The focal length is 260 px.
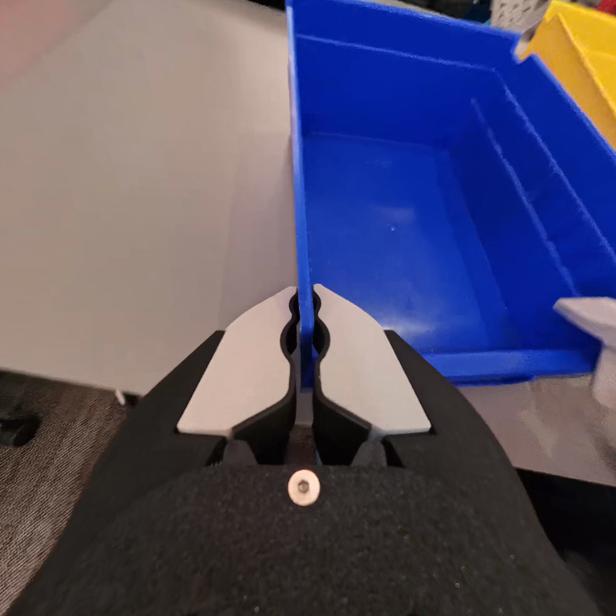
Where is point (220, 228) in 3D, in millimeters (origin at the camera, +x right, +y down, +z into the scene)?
(-76, -68, 223)

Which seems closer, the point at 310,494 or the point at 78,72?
the point at 310,494

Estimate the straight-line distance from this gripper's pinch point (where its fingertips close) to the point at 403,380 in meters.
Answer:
0.080

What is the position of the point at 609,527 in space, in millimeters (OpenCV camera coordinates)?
(244, 178, 209)

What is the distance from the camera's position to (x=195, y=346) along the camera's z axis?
181 mm

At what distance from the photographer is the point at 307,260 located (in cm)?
11.6

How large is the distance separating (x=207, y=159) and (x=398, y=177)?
198 mm

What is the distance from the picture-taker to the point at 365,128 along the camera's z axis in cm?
28.9

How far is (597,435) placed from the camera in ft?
0.644

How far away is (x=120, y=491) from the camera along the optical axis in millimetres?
52

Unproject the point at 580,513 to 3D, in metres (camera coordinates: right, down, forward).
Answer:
(0.230, 0.174, 0.219)

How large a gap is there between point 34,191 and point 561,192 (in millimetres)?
409

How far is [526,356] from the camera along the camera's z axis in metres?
0.147

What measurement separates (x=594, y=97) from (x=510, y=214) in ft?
0.485

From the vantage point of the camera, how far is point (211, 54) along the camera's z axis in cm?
32.8

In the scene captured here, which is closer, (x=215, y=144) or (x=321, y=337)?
(x=321, y=337)

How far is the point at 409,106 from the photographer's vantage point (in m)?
0.271

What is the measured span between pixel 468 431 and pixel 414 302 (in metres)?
0.168

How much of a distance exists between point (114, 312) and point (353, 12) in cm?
30.2

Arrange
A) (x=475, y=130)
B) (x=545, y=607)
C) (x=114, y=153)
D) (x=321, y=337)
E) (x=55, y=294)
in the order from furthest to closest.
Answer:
(x=475, y=130) > (x=114, y=153) > (x=55, y=294) > (x=321, y=337) > (x=545, y=607)

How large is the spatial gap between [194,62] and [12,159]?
0.227m

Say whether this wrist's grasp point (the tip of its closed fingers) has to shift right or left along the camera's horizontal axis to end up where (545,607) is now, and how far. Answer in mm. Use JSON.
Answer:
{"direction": "right", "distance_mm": 35}

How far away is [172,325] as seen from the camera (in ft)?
0.603

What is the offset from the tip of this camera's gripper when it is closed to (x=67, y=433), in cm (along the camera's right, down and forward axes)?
(-65.7, 35.3, 56.3)

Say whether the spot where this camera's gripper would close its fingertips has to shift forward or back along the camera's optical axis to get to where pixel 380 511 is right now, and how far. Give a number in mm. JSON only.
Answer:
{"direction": "back", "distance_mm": 97}

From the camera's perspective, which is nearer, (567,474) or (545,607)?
(545,607)

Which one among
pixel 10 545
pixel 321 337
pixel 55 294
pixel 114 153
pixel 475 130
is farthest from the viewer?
pixel 10 545
